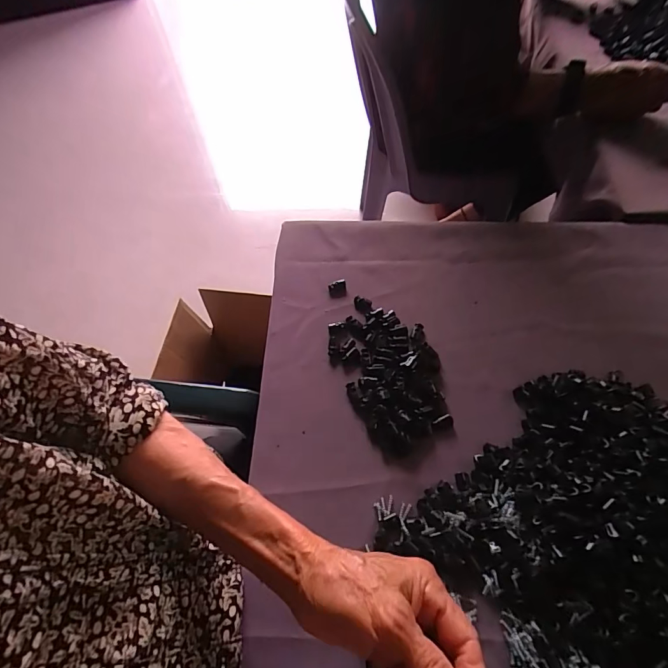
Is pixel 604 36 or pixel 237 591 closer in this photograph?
pixel 237 591

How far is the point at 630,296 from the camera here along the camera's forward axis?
1.556 feet

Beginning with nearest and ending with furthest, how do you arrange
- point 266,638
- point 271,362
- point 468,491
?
point 266,638 → point 468,491 → point 271,362

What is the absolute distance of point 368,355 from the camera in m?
0.447

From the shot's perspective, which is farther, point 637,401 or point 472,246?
point 472,246

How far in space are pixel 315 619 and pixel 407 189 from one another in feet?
2.724

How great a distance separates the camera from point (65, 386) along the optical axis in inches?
10.58

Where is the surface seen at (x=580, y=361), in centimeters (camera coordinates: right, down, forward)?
(26.2, 2.9, 43.7)

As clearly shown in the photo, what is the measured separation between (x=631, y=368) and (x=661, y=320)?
0.249 feet

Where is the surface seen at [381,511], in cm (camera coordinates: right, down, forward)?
(4.3, 16.2, 37.4)

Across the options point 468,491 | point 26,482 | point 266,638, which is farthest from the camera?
point 468,491

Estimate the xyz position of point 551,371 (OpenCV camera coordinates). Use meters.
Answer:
(0.229, 0.039, 0.432)

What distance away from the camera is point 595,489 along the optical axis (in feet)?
1.139

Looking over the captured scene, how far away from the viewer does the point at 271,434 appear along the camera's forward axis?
41.0cm

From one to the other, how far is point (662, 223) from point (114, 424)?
2.103 ft

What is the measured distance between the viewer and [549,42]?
73.3cm

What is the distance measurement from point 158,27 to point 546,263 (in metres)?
2.470

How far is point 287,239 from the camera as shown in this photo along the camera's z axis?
541 mm

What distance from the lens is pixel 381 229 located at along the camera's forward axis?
52.6cm

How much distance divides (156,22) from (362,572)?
2.743 m

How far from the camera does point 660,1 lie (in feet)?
2.226

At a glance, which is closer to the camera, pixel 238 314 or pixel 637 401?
pixel 637 401

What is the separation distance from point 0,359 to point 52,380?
35mm
